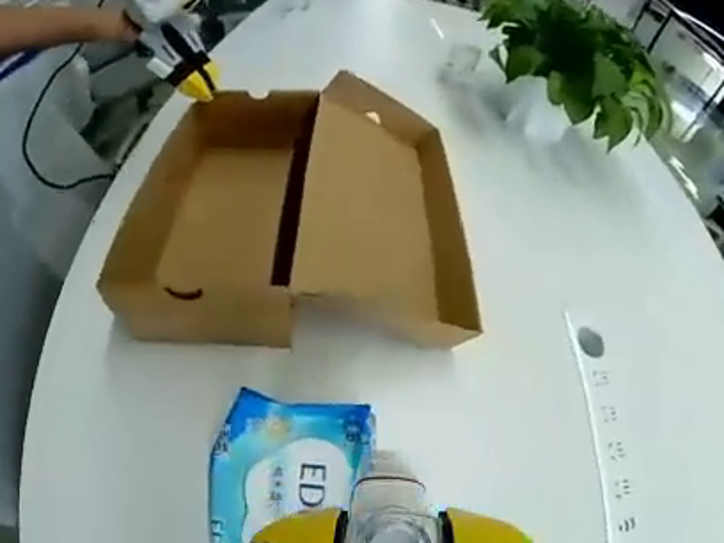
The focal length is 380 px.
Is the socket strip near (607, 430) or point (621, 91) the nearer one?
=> The socket strip near (607, 430), it seems.
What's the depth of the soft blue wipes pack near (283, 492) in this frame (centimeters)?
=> I'd say 21.6 centimeters.
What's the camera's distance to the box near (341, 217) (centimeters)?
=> 31.8 centimeters.
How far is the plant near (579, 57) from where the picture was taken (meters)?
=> It's 0.447 meters away.
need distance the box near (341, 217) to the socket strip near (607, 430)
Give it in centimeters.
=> Estimated: 34.5 centimeters.
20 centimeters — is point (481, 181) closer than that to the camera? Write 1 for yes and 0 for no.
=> 0
